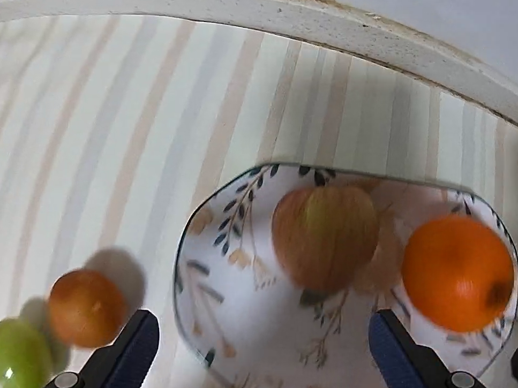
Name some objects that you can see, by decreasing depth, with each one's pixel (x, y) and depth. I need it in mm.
brown orange round fruit: [87, 310]; 175 mm
brown orange round fruit: [322, 236]; 173 mm
orange fruit: [456, 271]; 166 mm

